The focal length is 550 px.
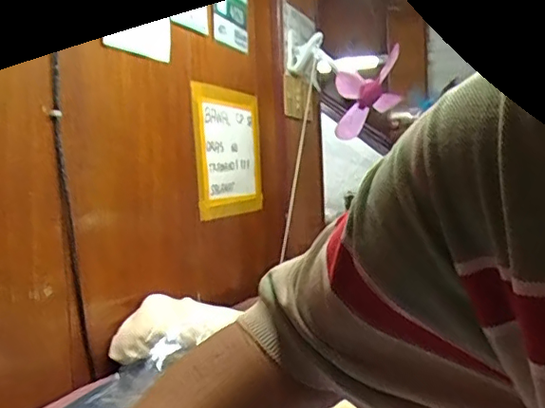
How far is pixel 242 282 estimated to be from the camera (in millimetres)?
1511

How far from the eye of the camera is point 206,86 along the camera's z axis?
4.459ft

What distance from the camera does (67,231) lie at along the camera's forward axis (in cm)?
86.3

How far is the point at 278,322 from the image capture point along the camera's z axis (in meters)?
0.339

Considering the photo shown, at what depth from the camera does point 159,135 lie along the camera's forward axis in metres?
1.160

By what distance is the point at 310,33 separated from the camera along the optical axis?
1759mm

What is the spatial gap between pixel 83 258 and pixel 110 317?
0.186m

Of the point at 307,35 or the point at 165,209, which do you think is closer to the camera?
the point at 165,209

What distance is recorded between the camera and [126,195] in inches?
39.73

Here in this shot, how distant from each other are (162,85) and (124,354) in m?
0.564

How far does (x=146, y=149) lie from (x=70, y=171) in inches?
10.15

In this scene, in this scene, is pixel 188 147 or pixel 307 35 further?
pixel 307 35

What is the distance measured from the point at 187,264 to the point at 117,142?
384 millimetres

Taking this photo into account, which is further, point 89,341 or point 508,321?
point 89,341

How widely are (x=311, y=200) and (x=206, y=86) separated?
1.891ft

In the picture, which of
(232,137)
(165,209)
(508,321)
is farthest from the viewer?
(232,137)

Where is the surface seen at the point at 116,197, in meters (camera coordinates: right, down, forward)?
(-0.276, -0.011, 0.976)

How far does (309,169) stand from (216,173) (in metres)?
0.477

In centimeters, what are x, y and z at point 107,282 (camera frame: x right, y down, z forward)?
(-30.0, 14.3, 100.6)

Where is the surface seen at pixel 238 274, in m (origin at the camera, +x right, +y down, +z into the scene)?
(-0.090, 0.190, 1.482)

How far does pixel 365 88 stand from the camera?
169.0 centimetres

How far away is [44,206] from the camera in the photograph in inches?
37.15

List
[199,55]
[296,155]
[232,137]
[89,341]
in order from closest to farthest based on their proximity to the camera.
[89,341] → [199,55] → [232,137] → [296,155]
